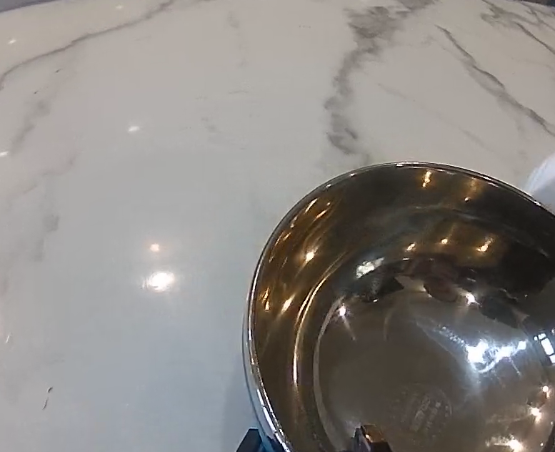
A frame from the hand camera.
- How far is the shiny steel bowl at [455, 352] from me, looking through this camera? In inches, please.
- 6.5 inches
- How far is the spot at pixel [56, 216] from me, looking through this camera? In inches, please.
- 9.0 inches
- How far is the white marble table at [54, 159] from me, looking through this camera? In inches, please.
- 9.9 inches
- How far is the spot at pixel [35, 370] from me, looking through this camera? In inches, please.
- 7.1 inches
- How far is the spot at pixel [523, 233] from me, looking through this camera? In inches, please.
- 6.5 inches
- How far is the spot at pixel [77, 109] from me, looking through this camera? In inches, please.
- 11.0 inches
